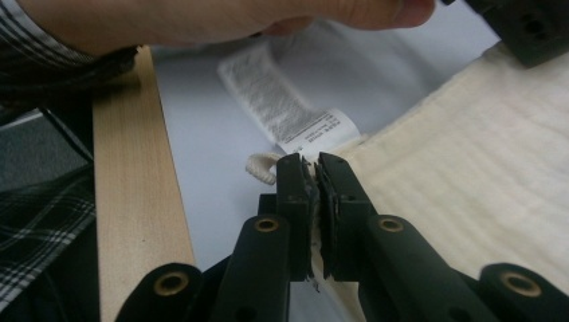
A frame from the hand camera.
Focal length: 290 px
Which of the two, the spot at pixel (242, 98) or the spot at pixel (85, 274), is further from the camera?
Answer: spot at pixel (85, 274)
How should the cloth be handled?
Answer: Pinch it gently by the corner and lift slowly so the fabric doesn't snag or tear.
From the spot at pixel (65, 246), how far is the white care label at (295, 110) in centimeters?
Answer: 20.0
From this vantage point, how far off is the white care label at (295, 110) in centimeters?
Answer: 15.3
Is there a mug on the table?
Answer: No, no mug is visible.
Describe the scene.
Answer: A black gripper is closed near the corner of a cream cloth that has a loop and a printed white tag. The cloth lies on a pale tabletop with a wooden edge. A person's hand reaches in at the top, and plaid fabric shows on the left.
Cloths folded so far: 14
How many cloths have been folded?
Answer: 14 cloths
